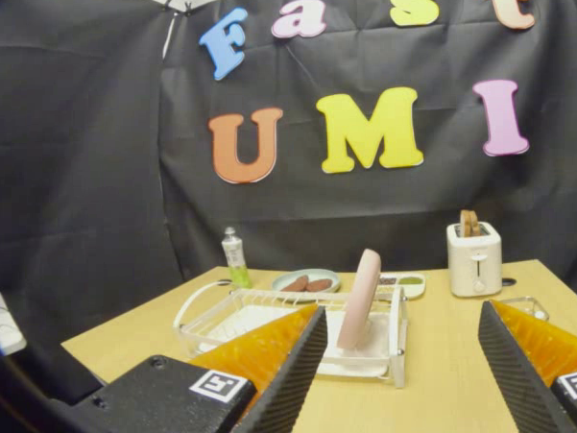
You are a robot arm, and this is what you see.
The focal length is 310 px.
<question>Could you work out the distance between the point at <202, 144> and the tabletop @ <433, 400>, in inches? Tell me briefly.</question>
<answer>The distance of the point at <202, 144> from the tabletop @ <433, 400> is about 47.2in.</answer>
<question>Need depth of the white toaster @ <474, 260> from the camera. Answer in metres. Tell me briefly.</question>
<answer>The white toaster @ <474, 260> has a depth from the camera of 0.580m.</answer>
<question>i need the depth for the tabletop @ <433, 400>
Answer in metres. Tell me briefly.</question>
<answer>The tabletop @ <433, 400> has a depth from the camera of 0.314m.</answer>
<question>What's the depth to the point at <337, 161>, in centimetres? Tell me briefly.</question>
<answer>In camera coordinates, the point at <337, 161> has a depth of 102.2cm.</answer>
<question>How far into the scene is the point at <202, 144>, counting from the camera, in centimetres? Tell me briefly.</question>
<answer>Seen from the camera, the point at <202, 144> lies at a depth of 120.1cm.</answer>
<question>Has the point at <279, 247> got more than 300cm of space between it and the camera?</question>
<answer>no</answer>
